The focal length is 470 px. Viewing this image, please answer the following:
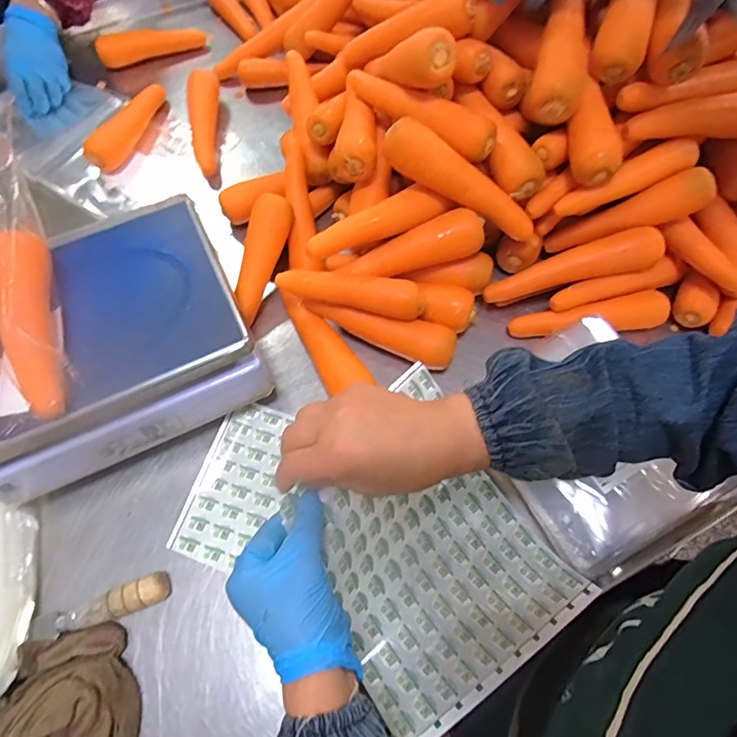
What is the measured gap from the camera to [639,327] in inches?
21.38

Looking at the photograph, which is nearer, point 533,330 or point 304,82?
point 533,330

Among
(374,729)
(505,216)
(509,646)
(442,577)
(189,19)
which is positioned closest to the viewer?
(374,729)

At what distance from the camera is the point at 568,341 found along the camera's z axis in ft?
1.67

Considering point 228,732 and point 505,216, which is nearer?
point 228,732

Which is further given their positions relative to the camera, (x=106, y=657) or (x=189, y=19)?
(x=189, y=19)

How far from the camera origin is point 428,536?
0.45 metres

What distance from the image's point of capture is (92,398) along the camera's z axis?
0.43 meters

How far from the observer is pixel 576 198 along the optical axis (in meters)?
0.51

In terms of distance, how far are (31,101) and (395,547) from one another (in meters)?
0.82

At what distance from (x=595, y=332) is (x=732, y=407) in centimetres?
23.3

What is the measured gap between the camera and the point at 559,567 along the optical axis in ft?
1.43

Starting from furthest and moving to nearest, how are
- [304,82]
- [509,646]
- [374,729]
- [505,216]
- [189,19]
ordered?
[189,19]
[304,82]
[505,216]
[509,646]
[374,729]

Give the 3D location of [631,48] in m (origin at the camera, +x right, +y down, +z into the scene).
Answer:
(0.265, -0.322, 0.468)

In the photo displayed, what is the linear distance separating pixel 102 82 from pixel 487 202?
665 mm

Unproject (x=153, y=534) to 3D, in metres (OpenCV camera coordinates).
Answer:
(-0.215, 0.166, 0.466)

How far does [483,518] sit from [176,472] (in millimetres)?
321

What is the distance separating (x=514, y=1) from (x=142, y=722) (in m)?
0.80

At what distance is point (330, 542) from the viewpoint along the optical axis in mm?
375

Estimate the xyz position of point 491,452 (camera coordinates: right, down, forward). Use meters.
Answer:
(0.080, 0.055, 0.302)

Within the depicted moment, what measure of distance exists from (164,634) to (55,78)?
785mm

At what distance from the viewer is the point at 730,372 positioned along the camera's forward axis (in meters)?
0.29

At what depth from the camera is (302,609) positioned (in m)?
0.30
